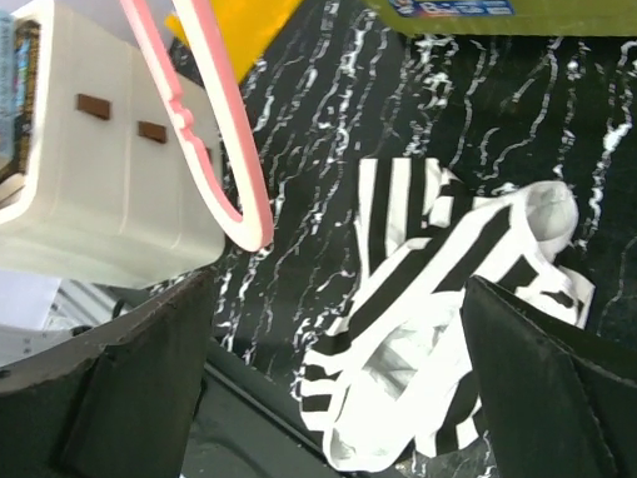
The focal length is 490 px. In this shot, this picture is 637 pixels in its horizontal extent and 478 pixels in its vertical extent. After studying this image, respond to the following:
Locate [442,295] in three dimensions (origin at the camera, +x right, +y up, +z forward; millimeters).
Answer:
(105, -48, 412)

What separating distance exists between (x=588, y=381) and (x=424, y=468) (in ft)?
1.424

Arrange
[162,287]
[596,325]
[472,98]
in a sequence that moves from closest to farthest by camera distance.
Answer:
1. [596,325]
2. [472,98]
3. [162,287]

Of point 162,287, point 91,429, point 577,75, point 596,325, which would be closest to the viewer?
point 91,429

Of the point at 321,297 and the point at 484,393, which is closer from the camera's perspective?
the point at 484,393

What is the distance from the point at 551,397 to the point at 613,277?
0.376 metres

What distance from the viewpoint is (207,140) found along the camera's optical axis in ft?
2.265

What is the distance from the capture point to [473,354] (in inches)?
5.16

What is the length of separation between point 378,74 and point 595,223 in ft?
0.987

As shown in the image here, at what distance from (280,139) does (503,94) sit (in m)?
0.289

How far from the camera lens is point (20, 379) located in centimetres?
7.4

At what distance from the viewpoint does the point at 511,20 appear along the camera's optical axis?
438 millimetres

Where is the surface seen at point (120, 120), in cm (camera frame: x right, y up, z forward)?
(-23.0, 13.8, 57.3)

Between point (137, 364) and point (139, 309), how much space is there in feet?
0.069

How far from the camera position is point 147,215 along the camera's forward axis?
571 mm

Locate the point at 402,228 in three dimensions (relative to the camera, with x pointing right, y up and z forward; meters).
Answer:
(0.086, 0.011, 0.501)

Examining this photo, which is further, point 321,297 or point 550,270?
point 321,297

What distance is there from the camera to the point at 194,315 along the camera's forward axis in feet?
0.434

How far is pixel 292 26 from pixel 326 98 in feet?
0.480

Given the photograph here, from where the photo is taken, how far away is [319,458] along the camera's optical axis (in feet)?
1.708

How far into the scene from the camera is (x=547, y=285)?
361 millimetres

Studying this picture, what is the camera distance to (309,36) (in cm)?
66.1

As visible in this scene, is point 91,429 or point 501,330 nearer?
point 91,429
